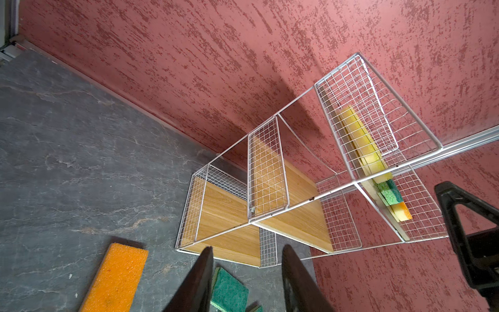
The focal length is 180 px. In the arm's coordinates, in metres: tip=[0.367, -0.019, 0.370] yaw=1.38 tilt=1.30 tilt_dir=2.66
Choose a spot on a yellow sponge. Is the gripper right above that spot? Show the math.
Yellow sponge: pixel (111, 293)
Spot straight below the gripper: (86, 298)
Gap right in the image ≈ 0.031 m
Gap up in the image ≈ 0.008 m
Image right, in the arm's axes = (cos(yaw), sin(yaw)) = (cos(1.38), sin(1.38)) = (0.190, 0.982)
Image up, in the arm's axes = (-sin(yaw), cos(yaw)) = (-0.982, 0.190)
Move = gap right × image right + gap up × image up = 0.031 × (0.190, 0.982) + 0.008 × (-0.982, 0.190) = (-0.002, 0.032) m
Goal = tip + move = (0.367, -0.019) + (-0.002, 0.032) = (0.365, 0.013) m
Distance to move = √((-0.002)² + 0.032²) = 0.032 m
Lined up (within 0.02 m)? 0.032 ≥ 0.02, so no
